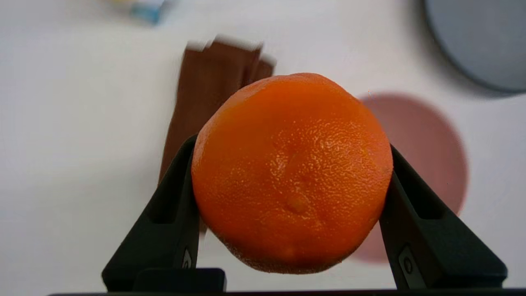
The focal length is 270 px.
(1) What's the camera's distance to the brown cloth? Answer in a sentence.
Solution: Relative to the camera, the brown cloth sits at a depth of 24.0 cm.
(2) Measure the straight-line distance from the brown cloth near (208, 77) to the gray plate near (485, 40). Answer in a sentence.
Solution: The distance of the brown cloth near (208, 77) from the gray plate near (485, 40) is about 30.2 cm.
